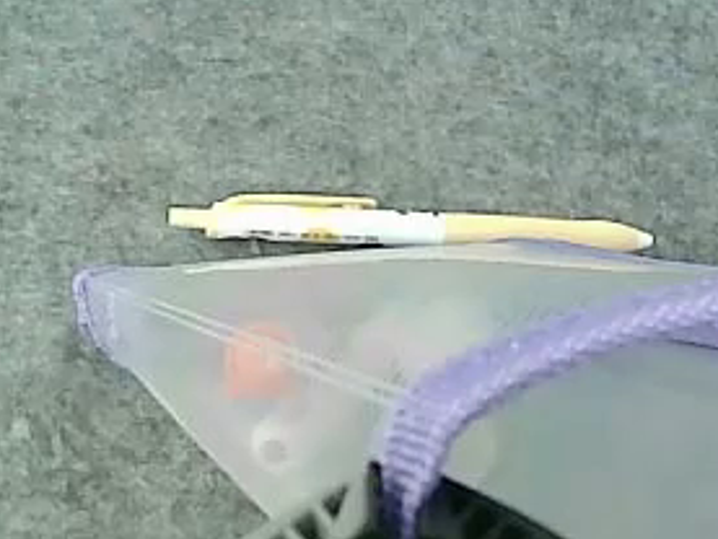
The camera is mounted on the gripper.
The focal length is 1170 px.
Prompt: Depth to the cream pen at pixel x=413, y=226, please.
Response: 0.339 m

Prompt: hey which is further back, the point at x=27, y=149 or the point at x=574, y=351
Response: The point at x=27, y=149

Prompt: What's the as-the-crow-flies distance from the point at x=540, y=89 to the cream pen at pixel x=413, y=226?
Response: 0.077 m

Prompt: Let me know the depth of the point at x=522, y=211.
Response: 0.359 m

